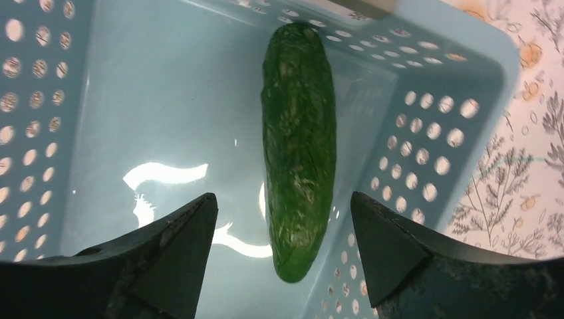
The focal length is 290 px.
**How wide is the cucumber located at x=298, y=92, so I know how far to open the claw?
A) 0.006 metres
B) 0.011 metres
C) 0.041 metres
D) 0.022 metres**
C

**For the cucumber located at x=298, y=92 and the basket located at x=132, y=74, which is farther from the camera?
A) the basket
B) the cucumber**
A

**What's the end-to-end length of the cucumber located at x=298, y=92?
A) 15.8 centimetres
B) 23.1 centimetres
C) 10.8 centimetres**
A

